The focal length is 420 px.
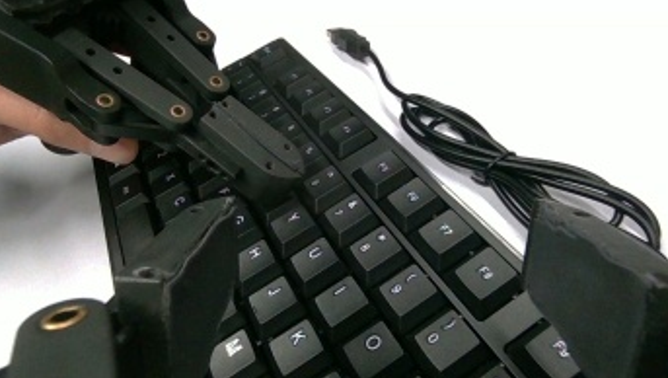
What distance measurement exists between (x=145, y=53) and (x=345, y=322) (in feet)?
0.430

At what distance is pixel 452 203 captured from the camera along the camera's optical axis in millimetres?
146

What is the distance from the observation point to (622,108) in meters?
0.182

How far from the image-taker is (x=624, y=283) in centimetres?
6.6

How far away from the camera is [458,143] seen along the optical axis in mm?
176

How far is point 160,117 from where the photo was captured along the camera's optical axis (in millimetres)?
150

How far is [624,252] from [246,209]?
131 millimetres

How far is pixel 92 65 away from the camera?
0.147m

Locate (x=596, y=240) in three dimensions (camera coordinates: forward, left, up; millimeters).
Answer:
(75, -47, -9)

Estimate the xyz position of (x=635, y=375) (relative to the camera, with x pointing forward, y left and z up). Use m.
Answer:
(0.065, -0.047, -0.029)

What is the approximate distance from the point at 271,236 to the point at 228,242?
8.4 centimetres

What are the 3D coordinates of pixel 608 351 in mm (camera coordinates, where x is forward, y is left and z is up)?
(70, -46, -27)

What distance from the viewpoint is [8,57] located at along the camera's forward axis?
0.453 ft

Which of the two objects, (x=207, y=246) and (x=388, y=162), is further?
(x=388, y=162)

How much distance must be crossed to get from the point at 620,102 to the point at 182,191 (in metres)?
0.198

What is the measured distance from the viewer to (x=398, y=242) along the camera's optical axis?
142mm

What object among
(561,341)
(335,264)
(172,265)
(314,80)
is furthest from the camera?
(314,80)

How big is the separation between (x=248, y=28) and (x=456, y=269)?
25.7 cm

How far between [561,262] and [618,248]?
0.46 inches

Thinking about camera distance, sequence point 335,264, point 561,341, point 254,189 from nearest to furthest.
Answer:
point 561,341, point 335,264, point 254,189

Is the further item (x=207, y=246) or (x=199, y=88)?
(x=199, y=88)

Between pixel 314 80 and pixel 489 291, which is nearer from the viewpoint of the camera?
pixel 489 291

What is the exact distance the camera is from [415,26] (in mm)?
264
